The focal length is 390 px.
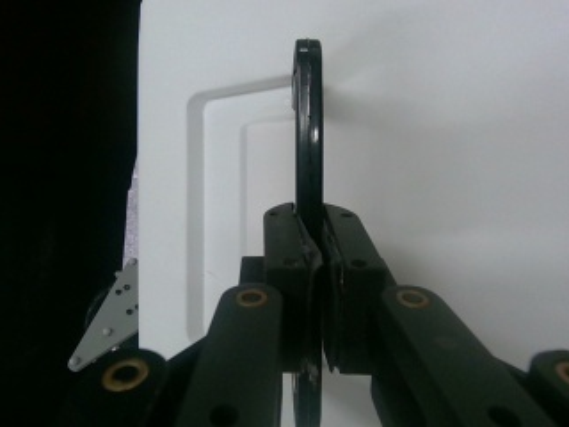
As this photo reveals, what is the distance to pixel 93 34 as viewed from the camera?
1.116 m

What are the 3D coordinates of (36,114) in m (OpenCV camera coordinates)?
(-0.668, -0.266, 1.017)

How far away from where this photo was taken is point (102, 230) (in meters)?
1.186

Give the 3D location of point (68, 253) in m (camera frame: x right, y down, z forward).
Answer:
(-0.626, 0.116, 1.100)

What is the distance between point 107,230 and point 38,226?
0.202m

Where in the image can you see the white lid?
(468, 161)

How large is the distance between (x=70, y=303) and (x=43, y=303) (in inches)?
2.83

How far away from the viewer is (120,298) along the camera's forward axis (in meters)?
0.301

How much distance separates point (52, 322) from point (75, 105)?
0.621 m

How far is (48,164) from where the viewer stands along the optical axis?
1049 millimetres

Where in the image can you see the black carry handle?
(308, 134)

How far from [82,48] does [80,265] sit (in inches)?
24.94

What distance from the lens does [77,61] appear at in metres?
1.090

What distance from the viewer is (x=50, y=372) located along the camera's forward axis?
1.062m

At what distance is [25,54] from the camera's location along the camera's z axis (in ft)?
3.237

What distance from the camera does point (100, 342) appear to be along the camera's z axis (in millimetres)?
278
